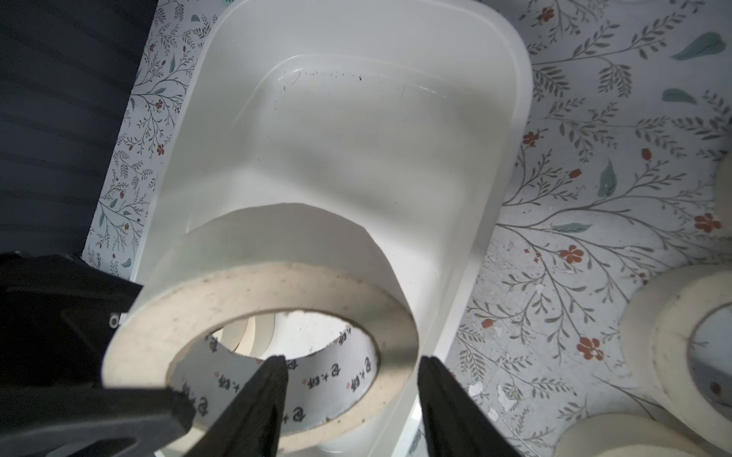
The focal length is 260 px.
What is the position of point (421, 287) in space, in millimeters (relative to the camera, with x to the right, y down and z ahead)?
(71, 62, 271)

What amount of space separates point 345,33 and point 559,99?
238 mm

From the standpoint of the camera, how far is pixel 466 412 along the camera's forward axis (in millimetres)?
66

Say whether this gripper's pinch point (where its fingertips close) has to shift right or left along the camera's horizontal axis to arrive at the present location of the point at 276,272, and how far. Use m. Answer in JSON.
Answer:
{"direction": "left", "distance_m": 0.025}

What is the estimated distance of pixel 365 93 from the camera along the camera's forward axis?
30.9cm

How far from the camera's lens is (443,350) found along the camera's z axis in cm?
17.8

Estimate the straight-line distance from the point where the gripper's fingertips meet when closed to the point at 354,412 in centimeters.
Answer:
4.5

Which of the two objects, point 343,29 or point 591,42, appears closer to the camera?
point 591,42

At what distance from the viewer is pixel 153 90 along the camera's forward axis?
1.514 ft

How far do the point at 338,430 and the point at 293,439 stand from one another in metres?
0.022

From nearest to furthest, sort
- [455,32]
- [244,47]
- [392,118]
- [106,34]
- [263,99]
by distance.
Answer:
1. [455,32]
2. [392,118]
3. [244,47]
4. [263,99]
5. [106,34]

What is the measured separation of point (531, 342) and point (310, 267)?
254 millimetres

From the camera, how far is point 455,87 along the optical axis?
269 mm

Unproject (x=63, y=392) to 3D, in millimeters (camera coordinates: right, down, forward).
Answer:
(-103, 56, 91)

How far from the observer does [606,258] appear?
0.223 meters

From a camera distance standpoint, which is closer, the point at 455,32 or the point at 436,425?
the point at 436,425

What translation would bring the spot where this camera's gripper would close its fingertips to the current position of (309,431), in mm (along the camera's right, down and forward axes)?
(-23, 45, 31)

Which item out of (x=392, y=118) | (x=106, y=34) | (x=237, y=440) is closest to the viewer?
(x=237, y=440)

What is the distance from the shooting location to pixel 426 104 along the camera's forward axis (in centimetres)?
28.2

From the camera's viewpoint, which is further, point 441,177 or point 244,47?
point 244,47

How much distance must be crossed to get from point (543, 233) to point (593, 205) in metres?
0.045

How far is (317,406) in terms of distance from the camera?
5.17 inches

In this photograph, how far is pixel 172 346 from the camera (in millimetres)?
92

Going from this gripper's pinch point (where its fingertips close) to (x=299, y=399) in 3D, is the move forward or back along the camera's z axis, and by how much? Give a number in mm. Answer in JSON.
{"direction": "forward", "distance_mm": 41}

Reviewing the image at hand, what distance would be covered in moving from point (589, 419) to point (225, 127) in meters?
0.486

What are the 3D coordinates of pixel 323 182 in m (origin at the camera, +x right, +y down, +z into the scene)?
(-0.040, -0.049, 0.322)

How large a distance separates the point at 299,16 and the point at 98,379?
0.355 metres
